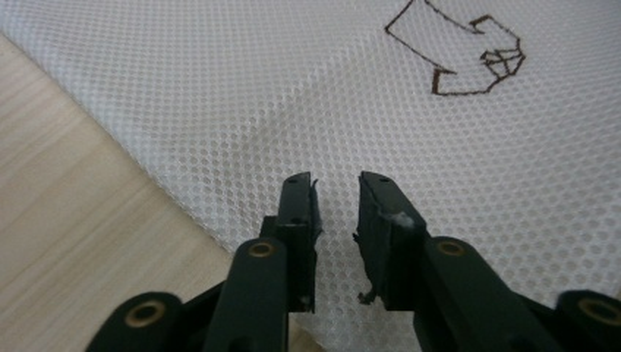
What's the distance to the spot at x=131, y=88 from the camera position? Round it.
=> Around 15 cm.
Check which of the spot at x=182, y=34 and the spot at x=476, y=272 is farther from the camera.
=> The spot at x=182, y=34.
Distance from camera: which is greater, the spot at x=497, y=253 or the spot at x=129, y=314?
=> The spot at x=497, y=253.
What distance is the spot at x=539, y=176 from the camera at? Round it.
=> Around 11 cm.
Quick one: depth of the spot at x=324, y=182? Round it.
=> Around 11 cm.
